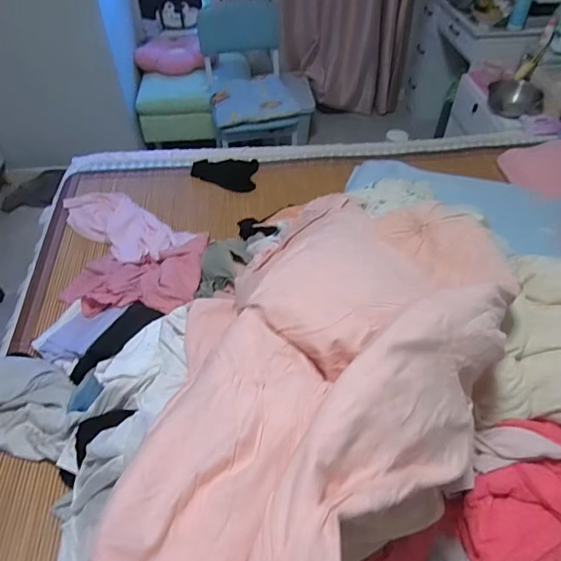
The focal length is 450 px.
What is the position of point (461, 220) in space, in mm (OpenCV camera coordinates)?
(418, -140, 1032)

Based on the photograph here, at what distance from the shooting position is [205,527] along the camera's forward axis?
1.721 feet

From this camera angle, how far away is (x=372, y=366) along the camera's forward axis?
0.62 meters

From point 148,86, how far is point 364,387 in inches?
95.02

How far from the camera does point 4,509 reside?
2.959 feet

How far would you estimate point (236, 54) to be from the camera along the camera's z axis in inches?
100.96

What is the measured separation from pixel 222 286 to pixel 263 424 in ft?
1.97

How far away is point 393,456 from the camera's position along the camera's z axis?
0.59 m

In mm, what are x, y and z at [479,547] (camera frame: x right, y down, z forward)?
(364, 490, 820)

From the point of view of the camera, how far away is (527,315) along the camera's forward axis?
3.303 feet

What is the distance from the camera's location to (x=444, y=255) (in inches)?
41.01

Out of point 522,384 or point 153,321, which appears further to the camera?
point 153,321

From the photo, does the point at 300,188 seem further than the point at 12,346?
Yes

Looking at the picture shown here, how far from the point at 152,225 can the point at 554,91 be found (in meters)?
1.88

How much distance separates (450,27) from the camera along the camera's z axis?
245.0 cm

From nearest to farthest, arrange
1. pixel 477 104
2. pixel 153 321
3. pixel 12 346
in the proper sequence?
pixel 153 321, pixel 12 346, pixel 477 104

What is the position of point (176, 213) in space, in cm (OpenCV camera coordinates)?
(-35.5, -22.9, 152.3)

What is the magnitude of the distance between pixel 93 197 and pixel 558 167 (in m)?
1.70

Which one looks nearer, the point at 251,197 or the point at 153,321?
the point at 153,321

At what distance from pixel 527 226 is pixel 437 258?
0.53 m

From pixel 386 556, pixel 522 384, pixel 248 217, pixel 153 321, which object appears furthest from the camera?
pixel 248 217

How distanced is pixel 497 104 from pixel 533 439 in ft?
5.20

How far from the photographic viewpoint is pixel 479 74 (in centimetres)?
216.1
